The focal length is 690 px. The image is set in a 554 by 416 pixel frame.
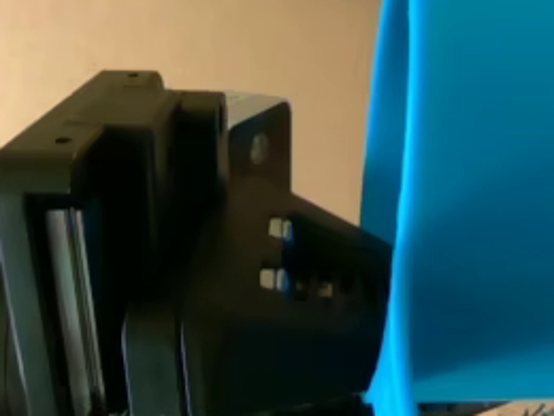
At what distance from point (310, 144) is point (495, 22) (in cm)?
83.8

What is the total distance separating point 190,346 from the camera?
113 mm

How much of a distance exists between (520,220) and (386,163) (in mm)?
82

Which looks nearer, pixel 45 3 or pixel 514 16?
pixel 514 16

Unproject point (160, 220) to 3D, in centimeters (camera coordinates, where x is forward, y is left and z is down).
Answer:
(12.8, 2.1, 0.2)

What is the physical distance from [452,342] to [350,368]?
0.031 m

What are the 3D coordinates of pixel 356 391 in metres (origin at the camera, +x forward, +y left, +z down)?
(0.125, -0.015, 0.033)

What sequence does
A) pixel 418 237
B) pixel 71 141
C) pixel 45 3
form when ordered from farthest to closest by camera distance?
pixel 45 3, pixel 71 141, pixel 418 237

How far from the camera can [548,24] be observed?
0.316ft

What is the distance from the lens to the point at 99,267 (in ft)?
0.380

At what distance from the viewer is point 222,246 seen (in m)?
0.136

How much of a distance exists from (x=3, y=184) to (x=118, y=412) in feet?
0.149

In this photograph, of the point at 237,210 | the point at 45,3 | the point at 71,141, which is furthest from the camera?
the point at 45,3

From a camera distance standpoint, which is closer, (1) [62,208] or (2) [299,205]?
(1) [62,208]

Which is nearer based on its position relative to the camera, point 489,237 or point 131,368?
point 489,237

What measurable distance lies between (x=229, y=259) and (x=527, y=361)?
57 mm

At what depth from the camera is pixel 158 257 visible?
126mm

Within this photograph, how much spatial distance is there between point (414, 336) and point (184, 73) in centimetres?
83.4

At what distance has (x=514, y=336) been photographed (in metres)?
0.097

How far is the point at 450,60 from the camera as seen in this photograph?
9.3 centimetres

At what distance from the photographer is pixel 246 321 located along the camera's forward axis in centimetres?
11.5

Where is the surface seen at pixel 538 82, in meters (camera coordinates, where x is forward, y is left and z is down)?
(0.093, -0.036, -0.018)

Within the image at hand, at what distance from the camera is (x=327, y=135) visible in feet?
3.067
